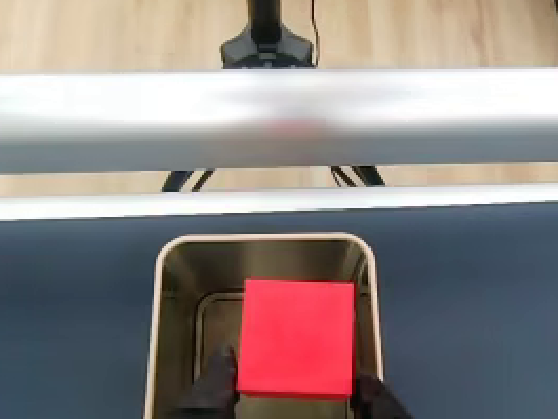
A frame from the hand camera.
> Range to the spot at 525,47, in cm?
It's about 118.7 cm away.
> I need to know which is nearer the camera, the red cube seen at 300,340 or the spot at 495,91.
The red cube seen at 300,340 sits closer.
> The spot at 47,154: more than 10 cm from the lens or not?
Yes.
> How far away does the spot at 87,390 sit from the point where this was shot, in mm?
234 mm or so.
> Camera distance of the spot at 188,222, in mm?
It's roughly 263 mm from the lens.
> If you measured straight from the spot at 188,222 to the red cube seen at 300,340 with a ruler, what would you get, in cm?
Estimated: 13.1 cm.
